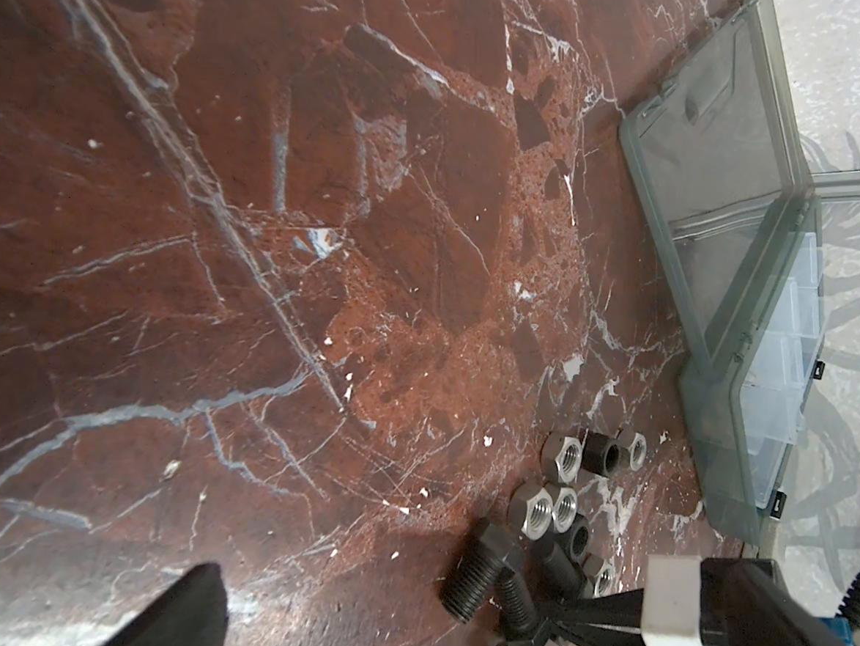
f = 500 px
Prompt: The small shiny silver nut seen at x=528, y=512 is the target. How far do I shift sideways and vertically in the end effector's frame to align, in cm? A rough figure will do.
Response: 3 centimeters to the right, 12 centimeters down

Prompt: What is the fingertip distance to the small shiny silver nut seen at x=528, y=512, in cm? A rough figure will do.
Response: 18 centimeters

